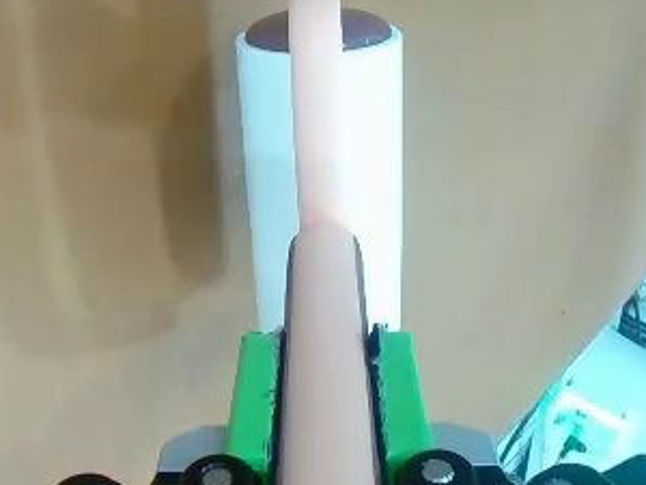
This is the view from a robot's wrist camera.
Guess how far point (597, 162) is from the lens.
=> 20.5 inches.
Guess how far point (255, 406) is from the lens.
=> 5.0 inches.
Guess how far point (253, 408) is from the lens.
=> 5.0 inches.
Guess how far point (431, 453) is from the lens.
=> 4.4 inches.
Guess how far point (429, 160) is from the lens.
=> 13.9 inches.
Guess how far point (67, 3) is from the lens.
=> 7.7 inches.
